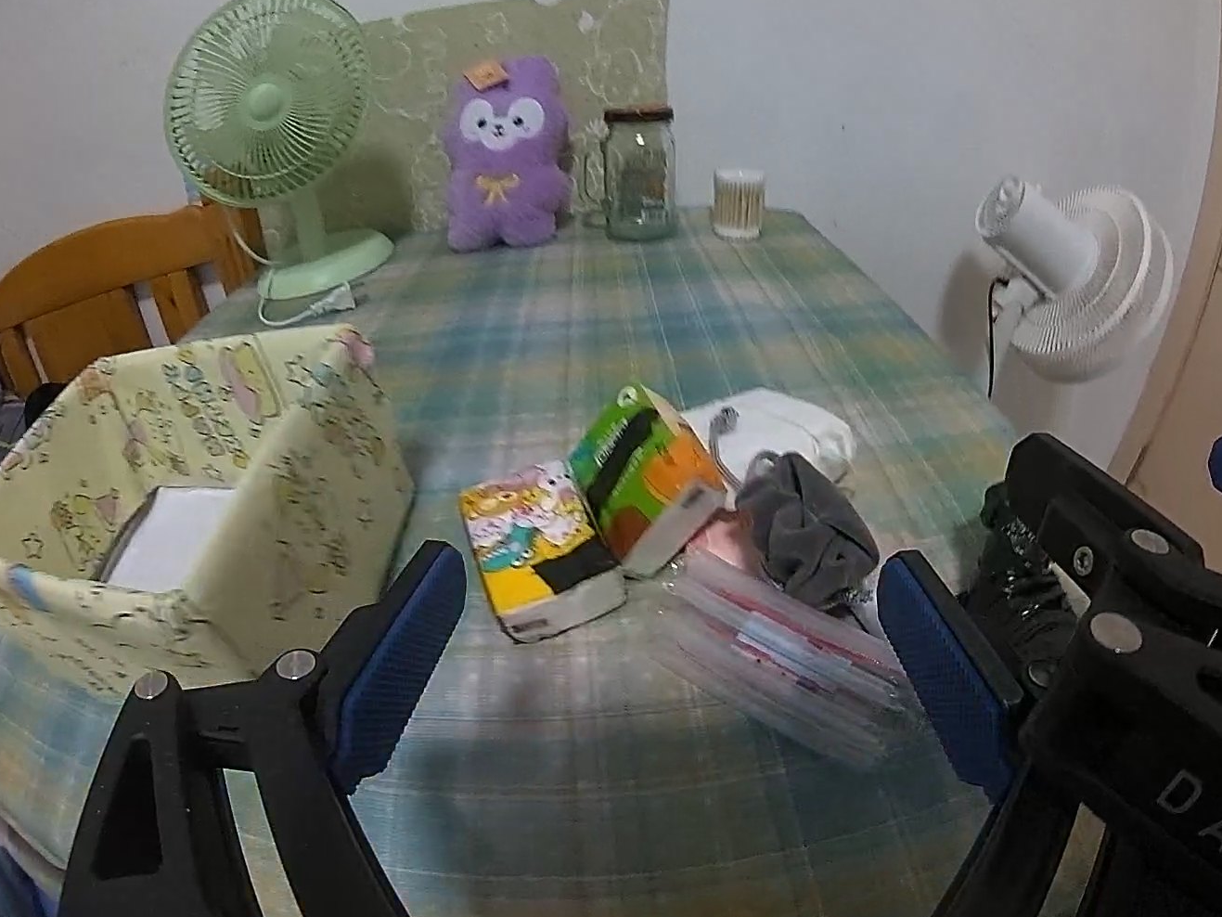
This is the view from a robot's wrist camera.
1. Is the right half of the image free of the grey cloth seen at x=813, y=540?
[A] no
[B] yes
A
2. With x growing to the right, is centre_x minus the grey cloth seen at x=813, y=540's x greater than zero?
[A] yes
[B] no
B
3. Is a right pan the correct fix for the fabric box seen at x=282, y=561 being off-centre?
[A] no
[B] yes
A
